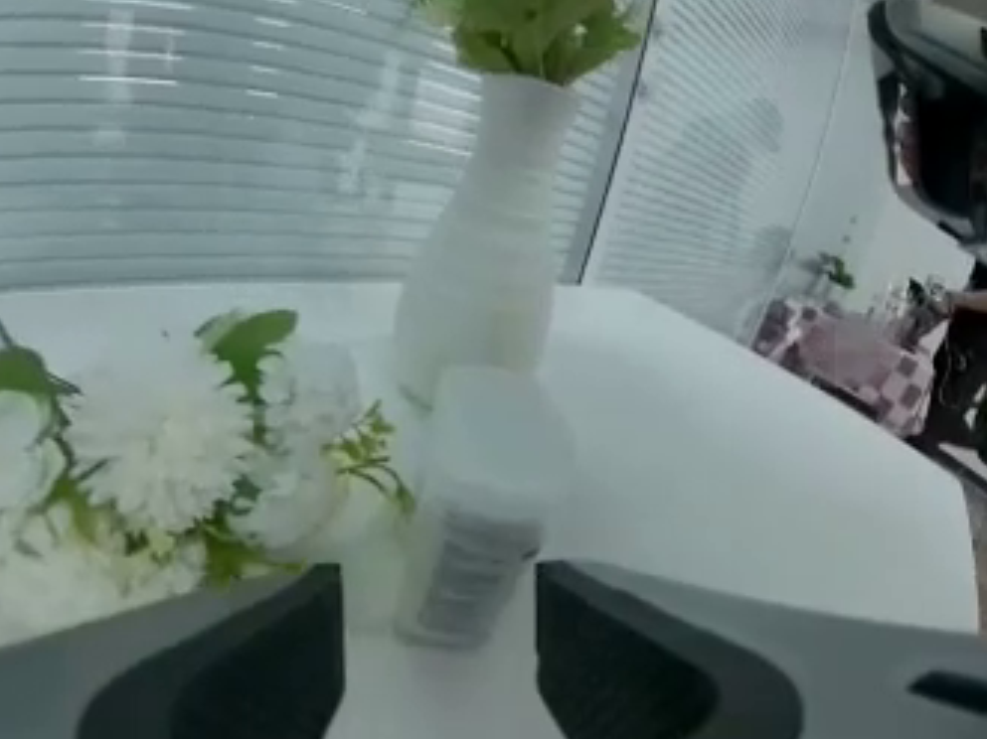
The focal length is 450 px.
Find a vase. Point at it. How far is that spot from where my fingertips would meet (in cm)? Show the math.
Where the fingertips would meet: pixel (478, 563), depth ≈ 11.0 cm
Vase: pixel (490, 239), depth ≈ 24.6 cm
Forward = object depth − fingertip depth = 24.6 − 11.0 = 13.6 cm
Right of the fingertips ≈ 1.6 cm
Down from the fingertips ≈ -11.9 cm
Total distance = √(forward² + right² + down²) = √(13.6² + 1.6² + (-11.9)²) = 18.1 cm
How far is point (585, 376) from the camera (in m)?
0.433
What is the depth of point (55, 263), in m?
0.326
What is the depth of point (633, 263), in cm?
82.3
